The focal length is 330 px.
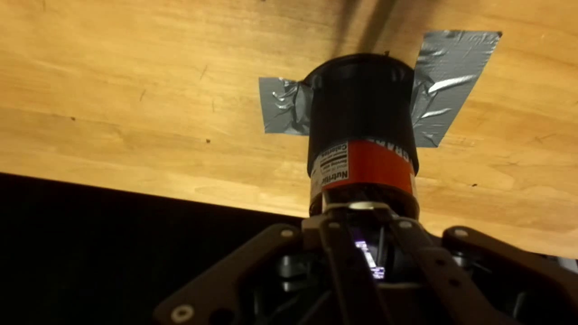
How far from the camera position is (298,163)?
0.360 meters

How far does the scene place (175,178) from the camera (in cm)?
40.8

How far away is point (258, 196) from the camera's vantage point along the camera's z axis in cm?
42.7

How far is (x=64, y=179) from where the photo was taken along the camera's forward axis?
1.438 feet

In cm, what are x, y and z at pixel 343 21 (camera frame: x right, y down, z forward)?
(3.5, -9.4, 21.8)

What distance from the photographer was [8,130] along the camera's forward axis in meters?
0.357

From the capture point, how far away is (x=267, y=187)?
0.406 m

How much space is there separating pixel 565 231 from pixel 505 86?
11.89 inches

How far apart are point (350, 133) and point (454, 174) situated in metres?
0.194

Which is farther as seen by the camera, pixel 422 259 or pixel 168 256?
pixel 168 256

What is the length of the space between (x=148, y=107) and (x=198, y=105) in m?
0.048

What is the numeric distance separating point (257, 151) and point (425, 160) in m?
0.172

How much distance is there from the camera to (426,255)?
0.329 ft

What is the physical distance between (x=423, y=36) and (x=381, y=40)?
0.027 meters

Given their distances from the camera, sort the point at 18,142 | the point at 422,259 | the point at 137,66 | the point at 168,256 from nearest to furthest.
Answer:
the point at 422,259
the point at 137,66
the point at 18,142
the point at 168,256

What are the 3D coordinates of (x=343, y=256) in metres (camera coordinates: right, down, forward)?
(0.016, 0.028, 0.100)

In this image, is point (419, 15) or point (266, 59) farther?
point (266, 59)

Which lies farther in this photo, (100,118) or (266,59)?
(100,118)

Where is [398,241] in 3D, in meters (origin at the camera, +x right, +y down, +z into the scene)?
(0.039, 0.028, 0.120)

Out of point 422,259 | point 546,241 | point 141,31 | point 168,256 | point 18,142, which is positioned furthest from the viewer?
point 168,256

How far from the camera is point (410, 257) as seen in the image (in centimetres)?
10.5

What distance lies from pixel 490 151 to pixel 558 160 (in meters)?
0.067

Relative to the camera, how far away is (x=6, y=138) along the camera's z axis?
37.1 centimetres
